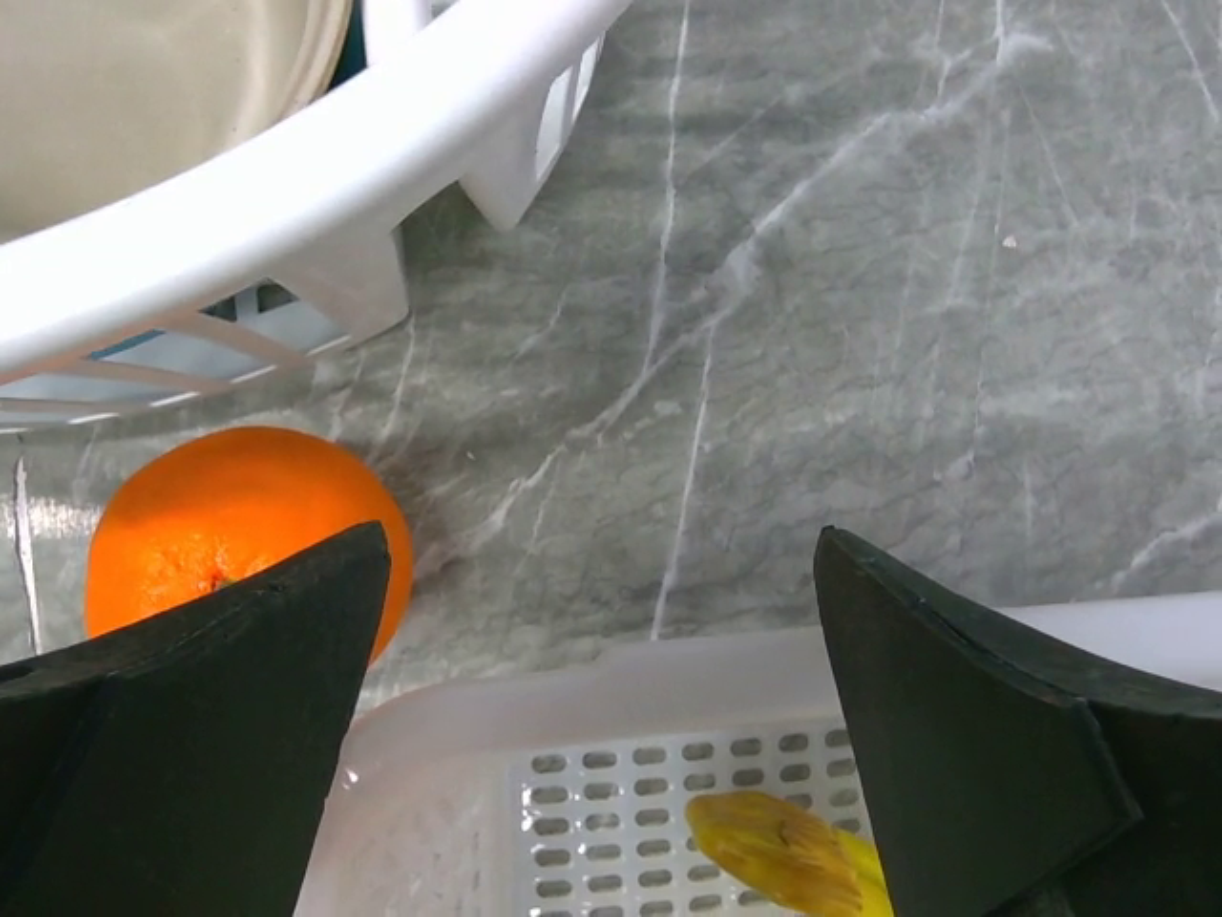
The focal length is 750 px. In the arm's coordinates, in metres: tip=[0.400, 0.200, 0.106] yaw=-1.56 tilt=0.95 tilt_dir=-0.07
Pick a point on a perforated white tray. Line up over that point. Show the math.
Perforated white tray: pixel (497, 711)
Spot straight below the gripper: (580, 531)
Offset right in the image: about -0.019 m
Offset up in the image: about -0.032 m
Image right, in the arm's axes = (cos(yaw), sin(yaw)) = (cos(-1.56), sin(-1.56)) = (0.011, -1.000)
Image up, in the arm's axes = (-sin(yaw), cos(yaw)) = (1.000, 0.011)
Move = offset right * image right + offset up * image up = -0.019 * (0.011, -1.000) + (-0.032) * (1.000, 0.011) = (-0.032, 0.019) m
New position = tip + move = (0.400, 0.200) + (-0.032, 0.019) = (0.368, 0.219) m
Length of the move = sqrt((-0.032)^2 + 0.019^2) = 0.037 m
Lined up already (within 0.02 m)? 0.037 >= 0.02, so no
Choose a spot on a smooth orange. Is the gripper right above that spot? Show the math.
Smooth orange: pixel (230, 526)
Spot straight below the gripper: (580, 531)
Offset right in the image: about -0.081 m
Offset up in the image: about 0.004 m
Image right, in the arm's axes = (cos(yaw), sin(yaw)) = (cos(-1.56), sin(-1.56)) = (0.011, -1.000)
Image up, in the arm's axes = (-sin(yaw), cos(yaw)) = (1.000, 0.011)
Move = offset right * image right + offset up * image up = -0.081 * (0.011, -1.000) + 0.004 * (1.000, 0.011) = (0.003, 0.081) m
New position = tip + move = (0.400, 0.200) + (0.003, 0.081) = (0.403, 0.281) m
Length of the move = sqrt(0.003^2 + 0.081^2) = 0.081 m
Lined up (within 0.02 m)? 0.081 >= 0.02, so no
